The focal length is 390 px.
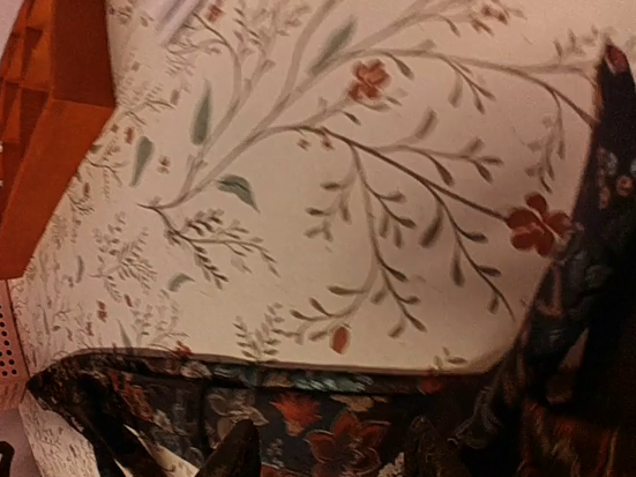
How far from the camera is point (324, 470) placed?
13.8 cm

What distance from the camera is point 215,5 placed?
0.585ft

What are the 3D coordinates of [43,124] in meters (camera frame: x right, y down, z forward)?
(-0.184, -0.075, 0.211)

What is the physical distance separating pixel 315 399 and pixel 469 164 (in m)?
0.099

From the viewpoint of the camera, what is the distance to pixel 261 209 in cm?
16.2

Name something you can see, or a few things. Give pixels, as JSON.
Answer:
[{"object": "tie", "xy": [337, 419]}]

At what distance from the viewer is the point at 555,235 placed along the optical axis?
99mm

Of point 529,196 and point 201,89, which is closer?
point 529,196

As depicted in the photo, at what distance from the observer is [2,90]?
0.324 meters

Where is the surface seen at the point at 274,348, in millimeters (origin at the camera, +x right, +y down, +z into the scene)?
(-19, 46, 161)

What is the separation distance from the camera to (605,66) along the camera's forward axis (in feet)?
0.283

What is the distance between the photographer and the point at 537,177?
0.102 meters

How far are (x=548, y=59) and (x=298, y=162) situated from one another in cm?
9.7

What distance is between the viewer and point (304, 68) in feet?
0.482

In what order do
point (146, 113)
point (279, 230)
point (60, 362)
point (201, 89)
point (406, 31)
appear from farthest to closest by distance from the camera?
point (60, 362) → point (146, 113) → point (201, 89) → point (279, 230) → point (406, 31)

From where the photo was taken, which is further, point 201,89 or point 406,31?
point 201,89

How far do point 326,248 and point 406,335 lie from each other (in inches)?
1.69

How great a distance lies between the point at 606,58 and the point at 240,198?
0.488 feet
